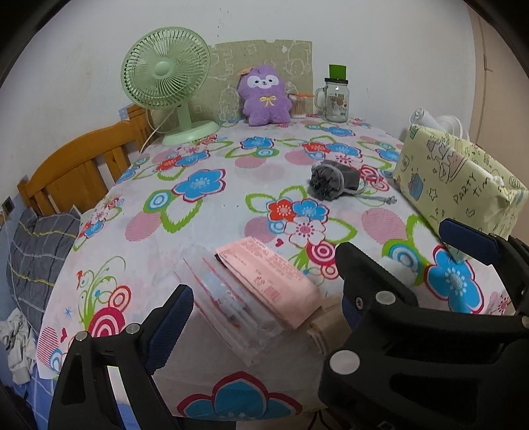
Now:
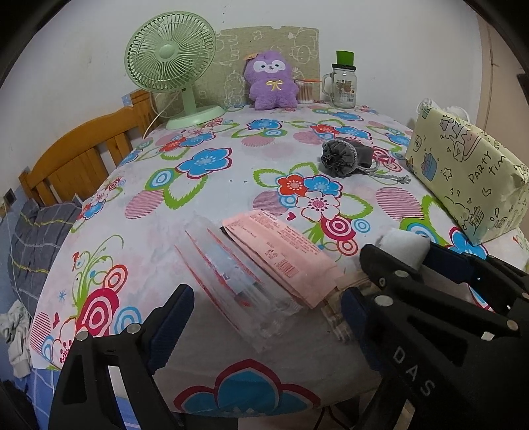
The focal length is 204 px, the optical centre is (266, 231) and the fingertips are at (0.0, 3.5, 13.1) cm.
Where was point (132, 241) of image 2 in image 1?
[134, 263]
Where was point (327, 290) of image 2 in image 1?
[308, 313]
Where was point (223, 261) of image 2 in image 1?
[217, 287]
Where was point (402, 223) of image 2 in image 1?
[385, 245]
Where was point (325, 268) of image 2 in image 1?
[307, 294]
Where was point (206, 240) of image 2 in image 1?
[201, 268]
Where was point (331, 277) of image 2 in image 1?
[312, 302]
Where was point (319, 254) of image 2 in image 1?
[302, 280]
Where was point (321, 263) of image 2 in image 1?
[304, 289]
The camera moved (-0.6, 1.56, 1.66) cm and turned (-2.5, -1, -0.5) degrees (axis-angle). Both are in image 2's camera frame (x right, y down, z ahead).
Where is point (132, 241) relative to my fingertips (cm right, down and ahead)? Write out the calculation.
In image 1: (134, 263)
Lens distortion: too large to triangulate
Estimated depth ≈ 17.3 cm
Right of the camera ≈ -13.5 cm
Down from the camera ≈ 1.0 cm
Offset = (right, down, depth) - fingertips = (-13.5, 1.0, 17.3) - (0.0, 3.5, 13.1) = (-13.5, -2.5, 4.2) cm
Between the fingers? no
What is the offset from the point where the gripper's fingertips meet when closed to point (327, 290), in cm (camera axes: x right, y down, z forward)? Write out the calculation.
In image 1: (308, 313)
Lens distortion: small
Without the rotation = (308, 313) rotated by (2.5, 1, 0.5) degrees = (310, 303)
Parallax in x = 310 - 327 = -17 px
Pixels from centre = 310 - 266 = 44 px
Depth = (focal length * move right - pixels from centre * move ahead) / parallax = (204 * (-0.6) - 44 * 1.66) / (-17) = (-122.4 - 73.04) / (-17) = -195.44 / (-17) = 11.5 cm
Right of the camera ≈ 3.6 cm
Down from the camera ≈ 3.5 cm
Offset = (right, down, depth) - fingertips = (3.6, 3.5, 11.5) - (0.0, 3.5, 13.1) = (3.6, 0.0, -1.6) cm
Between the fingers? maybe
